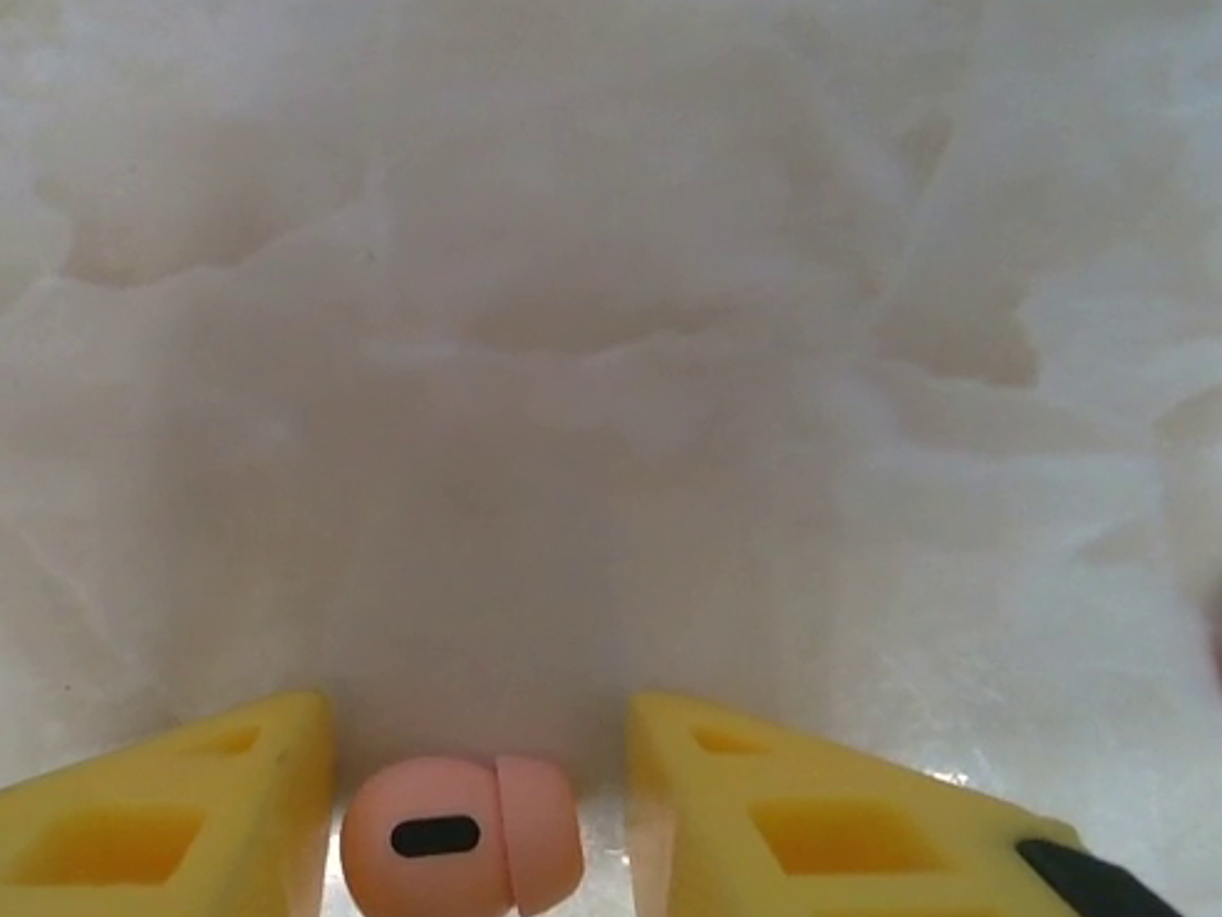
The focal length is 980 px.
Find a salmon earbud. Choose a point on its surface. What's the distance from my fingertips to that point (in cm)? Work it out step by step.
Where the fingertips would meet: pixel (478, 738), depth ≈ 9.3 cm
Salmon earbud: pixel (437, 846), depth ≈ 8.2 cm
Forward = object depth - fingertip depth = 8.2 - 9.3 = -1.1 cm
Right of the fingertips ≈ -0.4 cm
Down from the fingertips ≈ 0.5 cm
Distance = sqrt(forward^2 + right^2 + down^2) = sqrt((-1.1)^2 + (-0.4)^2 + 0.5^2) = 1.3 cm
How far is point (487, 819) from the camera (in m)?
0.084
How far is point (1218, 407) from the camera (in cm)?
8.7
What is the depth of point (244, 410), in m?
0.090
